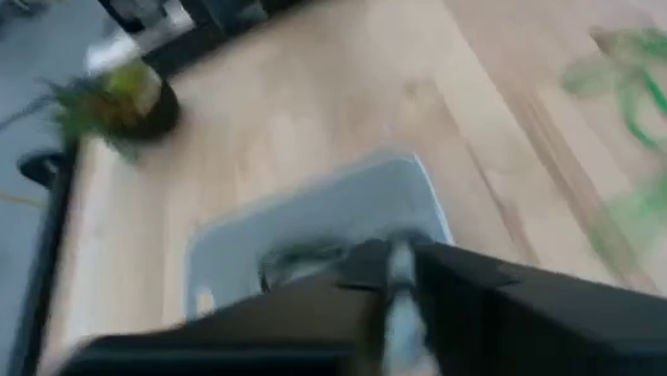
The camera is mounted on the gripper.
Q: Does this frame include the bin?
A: Yes.
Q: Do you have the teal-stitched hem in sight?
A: No.
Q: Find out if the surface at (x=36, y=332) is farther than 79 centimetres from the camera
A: No.
